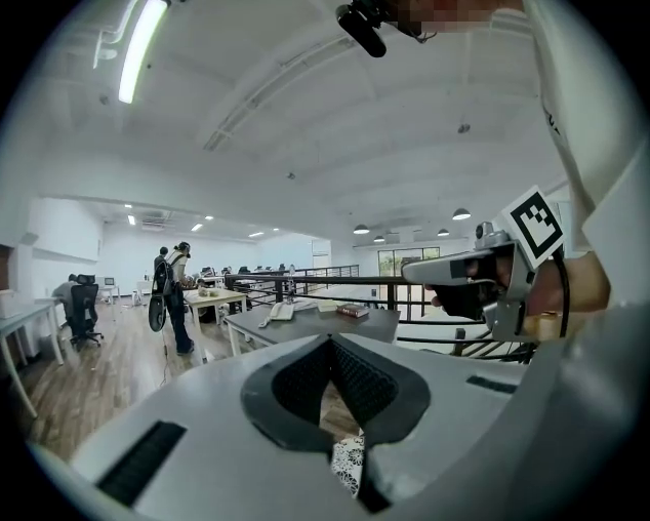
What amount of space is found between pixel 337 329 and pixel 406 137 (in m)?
3.599

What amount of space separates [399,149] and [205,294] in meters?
4.548

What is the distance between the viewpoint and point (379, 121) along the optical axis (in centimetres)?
209.5

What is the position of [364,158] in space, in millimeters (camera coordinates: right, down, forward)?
(921, -2397, 3180)

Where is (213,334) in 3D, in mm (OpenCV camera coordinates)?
(-1947, 1306, 2227)

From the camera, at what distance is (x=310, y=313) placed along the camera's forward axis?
125.8 cm

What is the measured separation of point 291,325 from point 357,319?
0.471 m

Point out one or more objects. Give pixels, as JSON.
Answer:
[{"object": "printed fabric", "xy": [349, 464]}]

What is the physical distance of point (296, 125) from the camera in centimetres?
220.2

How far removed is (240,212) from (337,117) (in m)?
2.655

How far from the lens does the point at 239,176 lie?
2895mm

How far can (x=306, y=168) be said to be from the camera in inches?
141.16

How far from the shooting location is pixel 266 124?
2.081 meters

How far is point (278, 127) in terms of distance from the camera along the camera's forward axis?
219.6 centimetres

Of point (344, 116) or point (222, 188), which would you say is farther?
point (222, 188)

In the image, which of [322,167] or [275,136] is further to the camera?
[322,167]

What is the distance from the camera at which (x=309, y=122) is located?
2160 millimetres

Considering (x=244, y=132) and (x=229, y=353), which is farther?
(x=244, y=132)
